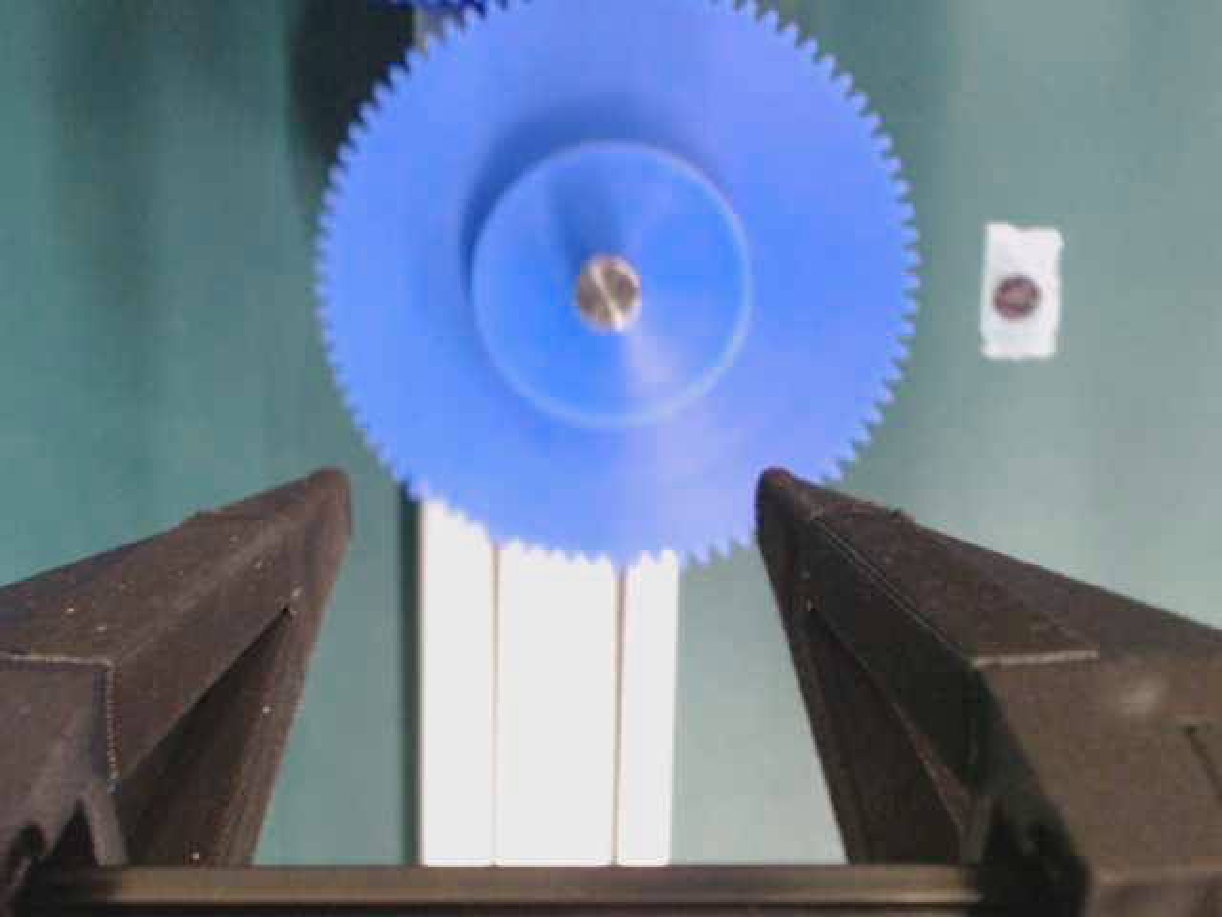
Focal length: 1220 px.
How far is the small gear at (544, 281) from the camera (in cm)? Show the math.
Actual size ≈ 12.0 cm
Endpoints: (319, 281), (915, 281)
Size in pixels = 915 − 319 = 596 px
Distance = focal length × actual size / size in pixels = 1220 × 12.0 / 596 = 24.6 cm
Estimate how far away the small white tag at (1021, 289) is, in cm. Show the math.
Actual size ≈ 3.0 cm
Endpoints: (1019, 359), (1023, 231)
Size in pixels = √((1023 − 1019)² + (359 − 231)²) = 128 px
Distance = focal length × actual size / size in pixels = 1220 × 3.0 / 128 = 28.6 cm
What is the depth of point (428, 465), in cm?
25.6
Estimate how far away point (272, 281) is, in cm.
30.2
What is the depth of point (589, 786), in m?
0.312
